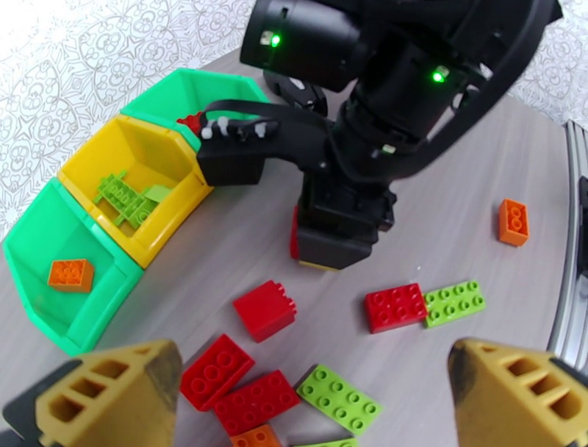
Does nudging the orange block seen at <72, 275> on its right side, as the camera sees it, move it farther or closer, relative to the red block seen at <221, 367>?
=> farther
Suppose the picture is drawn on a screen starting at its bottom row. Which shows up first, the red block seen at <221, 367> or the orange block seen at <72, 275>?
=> the red block
